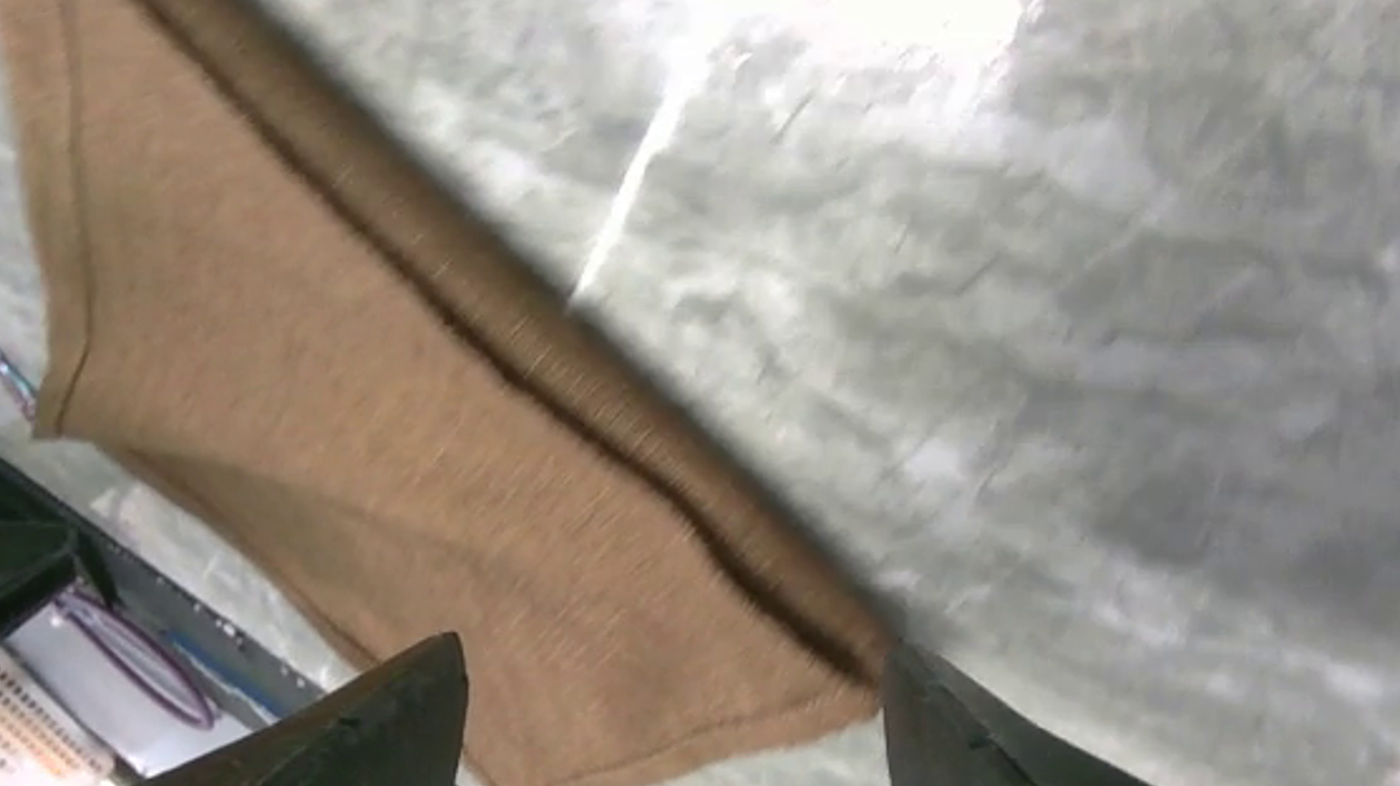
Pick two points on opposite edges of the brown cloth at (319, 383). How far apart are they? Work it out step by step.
True span ≈ 24.0 cm
Edge pixels: (10, 85), (710, 759)
Span in pixels = √((710 − 10)² + (759 − 85)²) = 972 px
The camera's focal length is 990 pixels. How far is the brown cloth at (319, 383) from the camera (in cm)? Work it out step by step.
Distance = focal length × true span ÷ span in pixels = 990 × 24.0 ÷ 972 = 24.4 cm
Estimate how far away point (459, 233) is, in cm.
19.4
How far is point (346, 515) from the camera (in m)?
0.296
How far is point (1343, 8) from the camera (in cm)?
10.0
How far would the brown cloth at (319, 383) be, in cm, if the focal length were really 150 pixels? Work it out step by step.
Distance = focal length × true span ÷ span in pixels = 150 × 24.0 ÷ 972 = 3.7 cm
